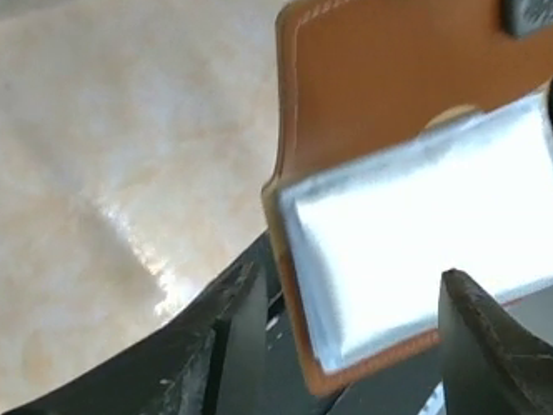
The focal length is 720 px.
### Estimate, in the real 3D scene, the distance from point (338, 412) to point (378, 159). Round it.
24 cm

### How far into the scene is point (338, 412), counting from the camera? Round it.
41 cm

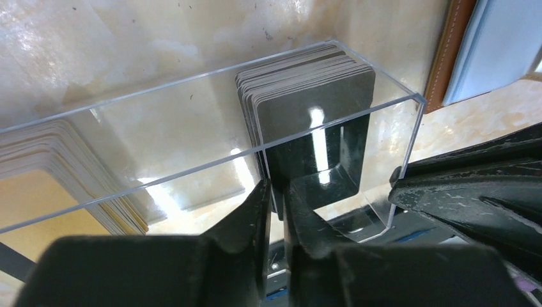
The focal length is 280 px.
### Estimate, in the real 3D scene, the distance from point (390, 236) to point (523, 133). Round it.
24 cm

### How far into the scene is point (222, 87), counting from the camera? Round it.
14 cm

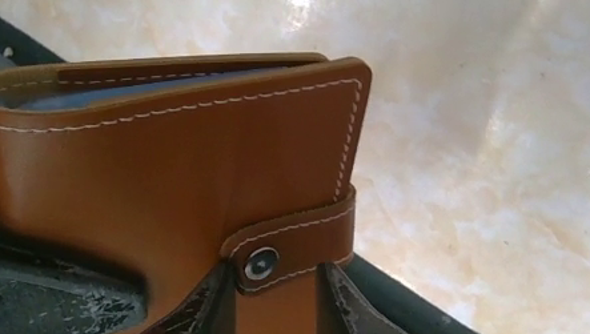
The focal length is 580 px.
### Estimate, in the real 3D scene, the distance from point (92, 196) to point (96, 258). Round it.
2 cm

### How far into the scene is point (416, 144), counting from the camera? Round it.
26 cm

